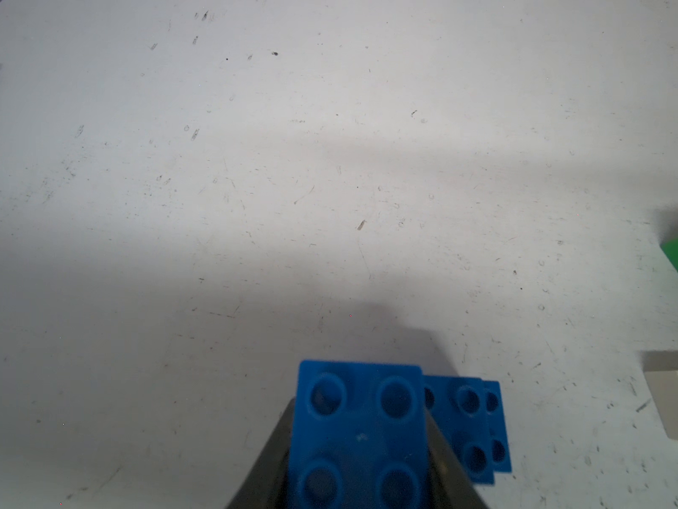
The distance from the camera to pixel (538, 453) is 14.6 cm.
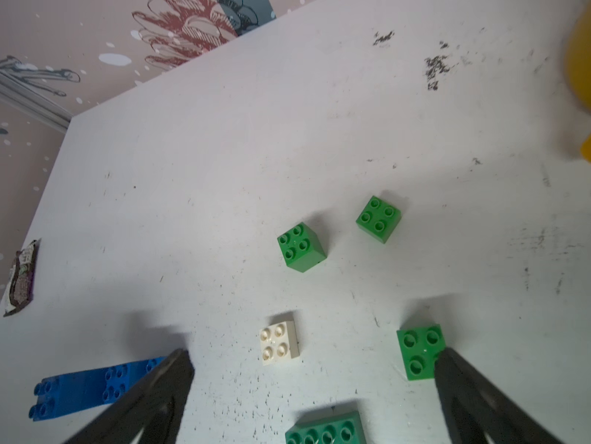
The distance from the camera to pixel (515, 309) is 18.8 cm.
